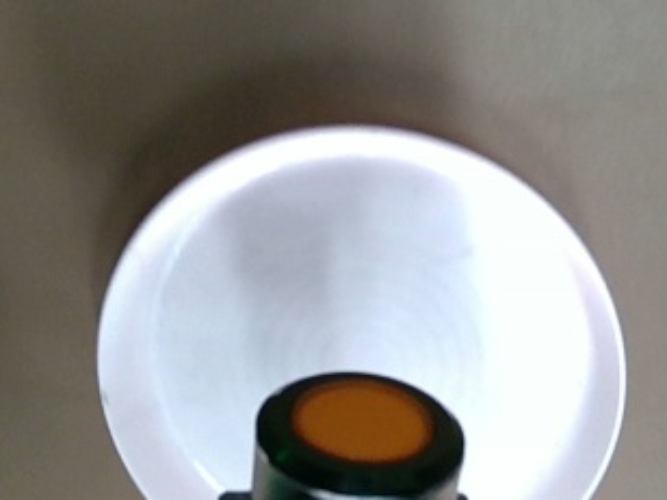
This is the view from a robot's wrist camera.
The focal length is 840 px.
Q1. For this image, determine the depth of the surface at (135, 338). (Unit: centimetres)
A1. 31.1

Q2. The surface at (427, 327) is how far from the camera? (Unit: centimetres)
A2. 30.3

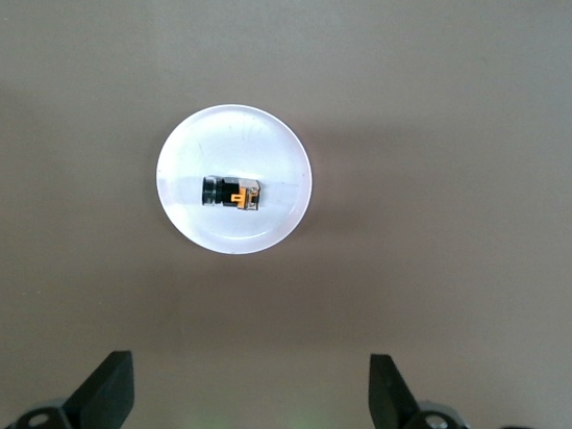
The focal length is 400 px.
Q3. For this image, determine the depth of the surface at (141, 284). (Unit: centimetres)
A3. 54.7

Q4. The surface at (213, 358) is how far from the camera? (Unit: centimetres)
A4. 59.2

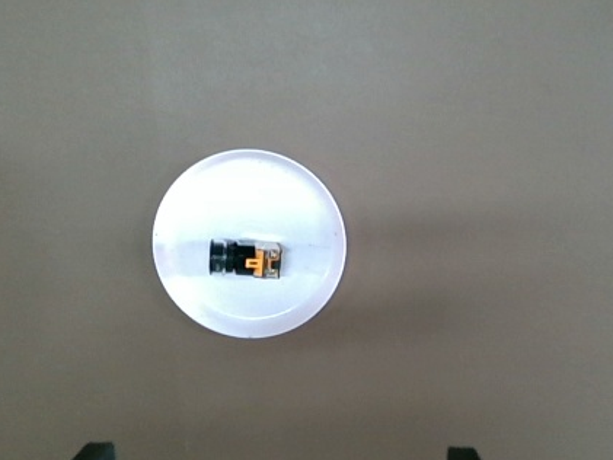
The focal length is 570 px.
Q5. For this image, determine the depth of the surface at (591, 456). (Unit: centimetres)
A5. 60.0

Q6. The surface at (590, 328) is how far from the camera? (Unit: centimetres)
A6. 57.4

